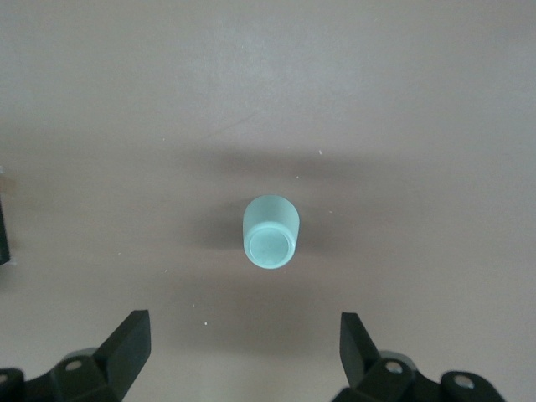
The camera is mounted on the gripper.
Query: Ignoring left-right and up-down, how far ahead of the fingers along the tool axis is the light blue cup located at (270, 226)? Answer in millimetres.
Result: Roughly 187 mm ahead of the tips.
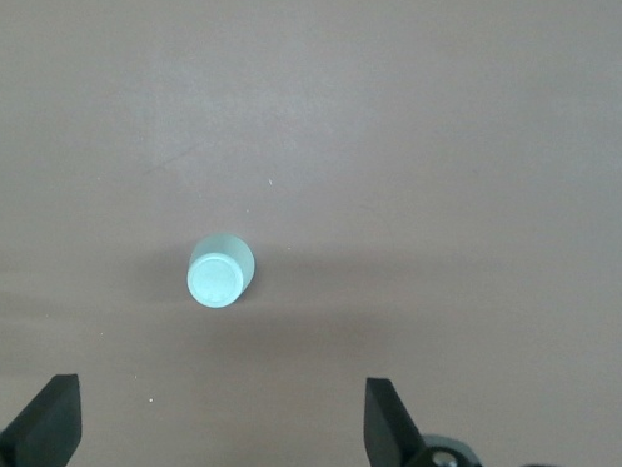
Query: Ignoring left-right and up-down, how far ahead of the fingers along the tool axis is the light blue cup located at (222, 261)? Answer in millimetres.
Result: Roughly 318 mm ahead of the tips.
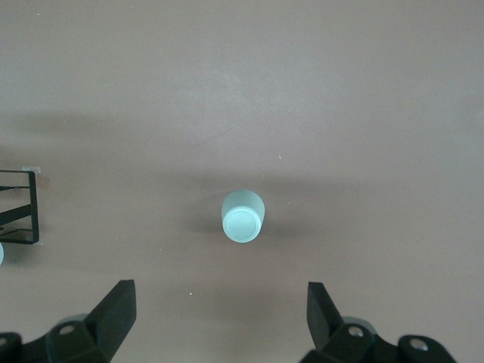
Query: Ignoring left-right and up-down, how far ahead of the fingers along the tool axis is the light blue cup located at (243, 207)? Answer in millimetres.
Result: Roughly 267 mm ahead of the tips.
